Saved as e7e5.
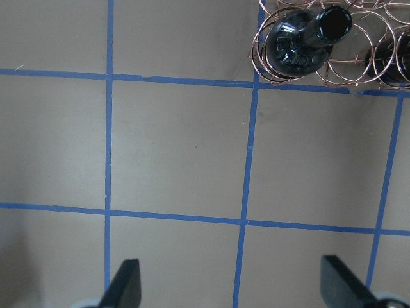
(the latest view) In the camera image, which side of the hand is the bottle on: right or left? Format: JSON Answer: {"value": "right"}
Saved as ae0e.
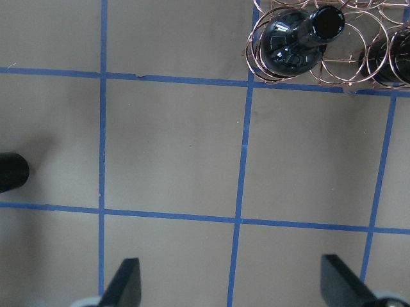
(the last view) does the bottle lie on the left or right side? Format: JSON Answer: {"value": "right"}
